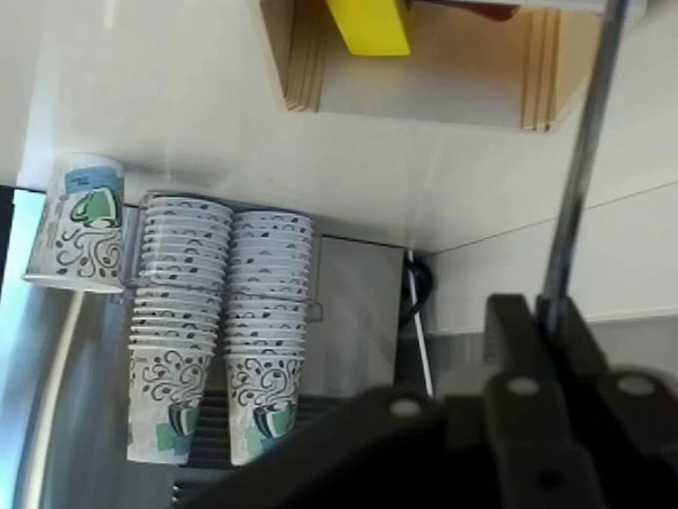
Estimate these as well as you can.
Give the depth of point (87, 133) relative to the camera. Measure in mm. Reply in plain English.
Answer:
Roughly 709 mm from the viewpoint.
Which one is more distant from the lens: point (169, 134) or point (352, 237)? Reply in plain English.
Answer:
Point (352, 237) is more distant.
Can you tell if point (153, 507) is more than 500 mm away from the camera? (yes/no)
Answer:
yes
